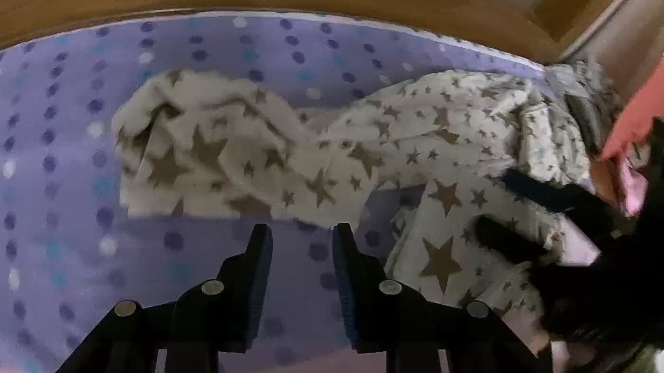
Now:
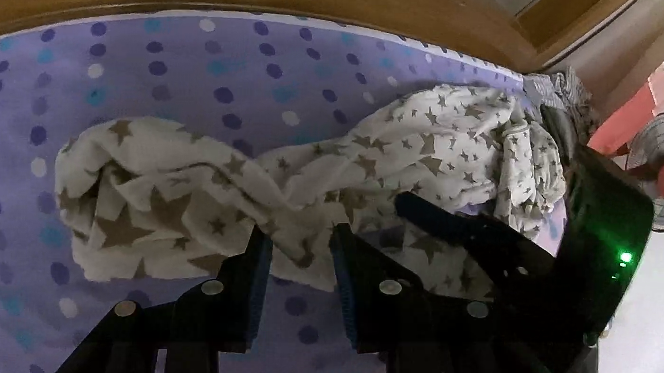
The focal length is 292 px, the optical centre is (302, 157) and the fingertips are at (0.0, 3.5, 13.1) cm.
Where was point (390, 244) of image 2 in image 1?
[407, 203]
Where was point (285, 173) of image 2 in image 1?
[308, 123]
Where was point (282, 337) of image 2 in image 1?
[304, 282]
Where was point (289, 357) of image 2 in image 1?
[309, 303]
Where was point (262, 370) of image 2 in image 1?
[282, 314]
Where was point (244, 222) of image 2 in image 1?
[272, 168]
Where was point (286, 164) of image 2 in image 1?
[308, 117]
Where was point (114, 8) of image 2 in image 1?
[159, 10]
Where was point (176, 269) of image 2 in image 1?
[212, 209]
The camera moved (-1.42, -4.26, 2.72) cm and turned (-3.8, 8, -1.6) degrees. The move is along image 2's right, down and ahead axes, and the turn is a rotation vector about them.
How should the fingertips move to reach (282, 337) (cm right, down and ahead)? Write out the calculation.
Match in image 1: (304, 282)
Lens distortion: too large to triangulate
Depth by eye ≈ 15.7 cm
Right of the camera ≈ -1.2 cm
Down from the camera ≈ 11.2 cm
From the fingertips = (right, down, depth) − fingertips = (-1.2, 11.2, 15.7) − (0.0, 3.5, 13.1) = (-1.2, 7.7, 2.6) cm
Would closing now pinch that exact spot? no
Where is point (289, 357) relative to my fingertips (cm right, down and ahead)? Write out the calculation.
Match in image 1: (309, 303)
Lens distortion: too large to triangulate
Depth by eye ≈ 15.3 cm
Right of the camera ≈ -0.8 cm
Down from the camera ≈ 12.7 cm
From the fingertips = (right, down, depth) − fingertips = (-0.8, 12.7, 15.3) − (0.0, 3.5, 13.1) = (-0.8, 9.2, 2.2) cm
Would closing now pinch that exact spot? no
